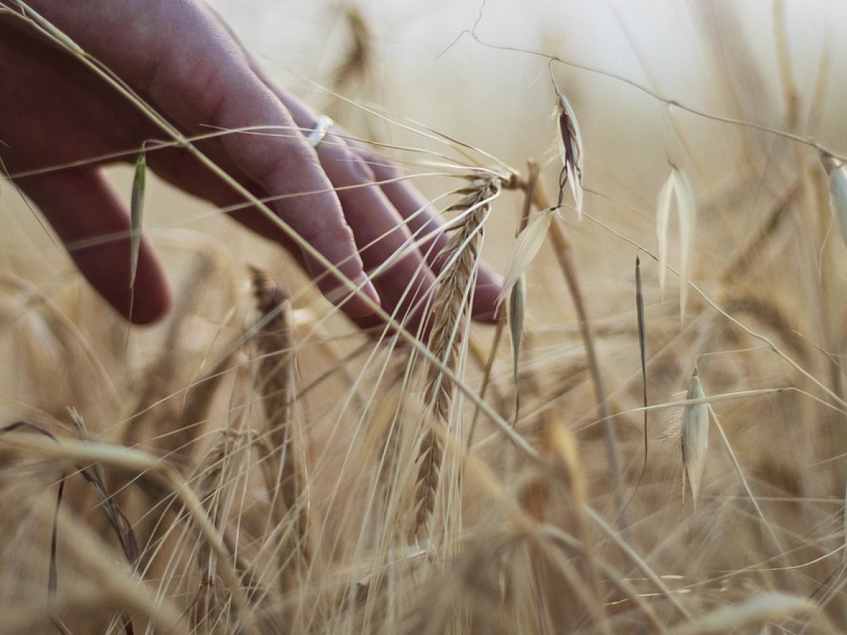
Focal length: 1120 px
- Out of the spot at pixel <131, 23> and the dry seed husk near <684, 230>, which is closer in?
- Looks like the dry seed husk near <684, 230>.
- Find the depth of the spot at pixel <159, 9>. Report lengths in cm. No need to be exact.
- The spot at pixel <159, 9> sits about 23 centimeters away.
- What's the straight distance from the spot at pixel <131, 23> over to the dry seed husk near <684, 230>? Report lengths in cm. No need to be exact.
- Best guess: 12 centimeters.
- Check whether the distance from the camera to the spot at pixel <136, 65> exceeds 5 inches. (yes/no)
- Yes.
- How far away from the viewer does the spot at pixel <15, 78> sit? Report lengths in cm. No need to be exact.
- Roughly 27 centimeters.
